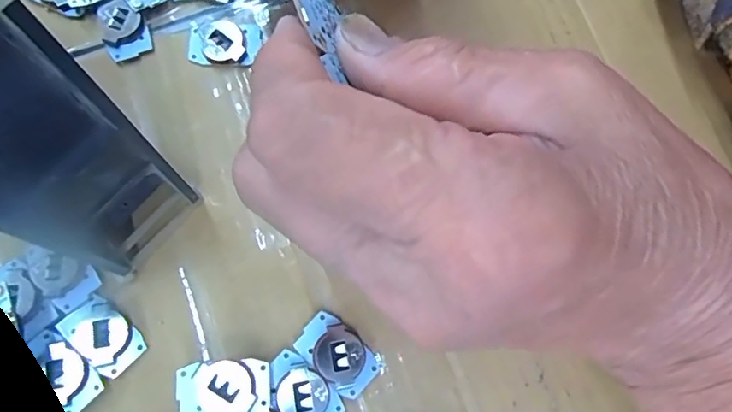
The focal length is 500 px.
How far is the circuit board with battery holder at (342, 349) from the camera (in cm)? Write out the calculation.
Opposite edges: (307, 324), (369, 384)
Real span ≈ 3.1 cm
Span in the image = √((369 - 307)² + (384 - 324)²) = 86 px
Distance from the camera = focal length · real span / span in the image = 500 · 3.1 / 86 = 18.0 cm
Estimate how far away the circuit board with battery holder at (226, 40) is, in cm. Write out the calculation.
Opposite edges: (188, 42), (263, 43)
Real span ≈ 3.0 cm
Span in the image = √((263 - 188)² + (43 - 42)²) = 75 px
Distance from the camera = focal length · real span / span in the image = 500 · 3.0 / 75 = 20.0 cm
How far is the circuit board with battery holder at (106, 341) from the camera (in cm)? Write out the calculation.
Opposite edges: (74, 310), (128, 367)
Real span ≈ 2.8 cm
Span in the image = √((128 - 74)² + (367 - 310)²) = 79 px
Distance from the camera = focal length · real span / span in the image = 500 · 2.8 / 79 = 17.7 cm
